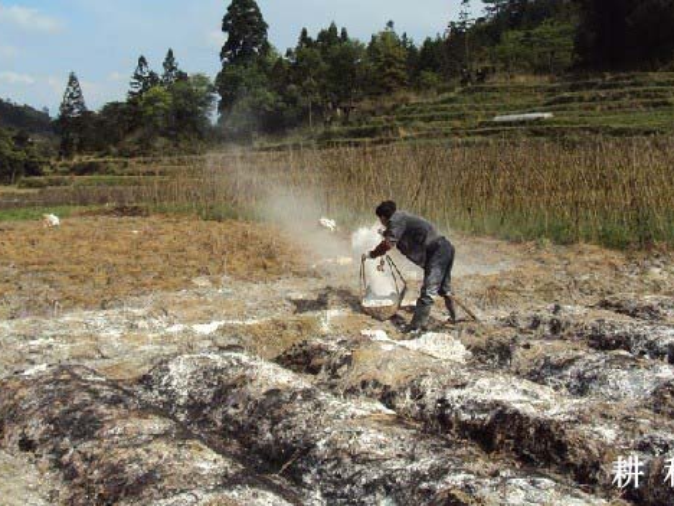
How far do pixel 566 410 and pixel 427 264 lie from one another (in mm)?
3248

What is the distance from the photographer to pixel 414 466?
13.2 ft

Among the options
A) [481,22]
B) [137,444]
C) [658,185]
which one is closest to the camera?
[137,444]

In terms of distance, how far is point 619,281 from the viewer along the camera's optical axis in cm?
994

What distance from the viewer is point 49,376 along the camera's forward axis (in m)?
5.57

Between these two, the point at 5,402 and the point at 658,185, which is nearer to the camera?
the point at 5,402

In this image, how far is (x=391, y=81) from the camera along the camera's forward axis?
47.8m

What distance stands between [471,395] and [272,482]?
1.52 metres

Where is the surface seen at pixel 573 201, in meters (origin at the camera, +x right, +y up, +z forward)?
(4.18, 0.91, 13.31)

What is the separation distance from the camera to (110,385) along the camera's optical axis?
5505 mm

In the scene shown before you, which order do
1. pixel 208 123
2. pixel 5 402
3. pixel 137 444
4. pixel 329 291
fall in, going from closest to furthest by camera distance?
pixel 137 444
pixel 5 402
pixel 329 291
pixel 208 123

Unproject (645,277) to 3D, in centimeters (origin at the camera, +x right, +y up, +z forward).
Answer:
(407, -32, 996)

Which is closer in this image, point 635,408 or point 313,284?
point 635,408

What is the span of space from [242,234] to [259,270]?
3917mm

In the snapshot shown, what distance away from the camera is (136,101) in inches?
2291

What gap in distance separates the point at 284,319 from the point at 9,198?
93.8 ft

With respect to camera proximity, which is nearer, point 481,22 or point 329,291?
point 329,291

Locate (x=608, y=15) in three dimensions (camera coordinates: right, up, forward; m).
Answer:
(14.00, 12.25, 38.93)

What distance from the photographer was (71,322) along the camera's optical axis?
26.7 ft

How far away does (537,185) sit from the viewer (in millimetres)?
14226

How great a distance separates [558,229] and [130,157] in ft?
134

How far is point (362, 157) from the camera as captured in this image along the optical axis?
16.6m

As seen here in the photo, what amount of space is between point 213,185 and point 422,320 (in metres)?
14.7
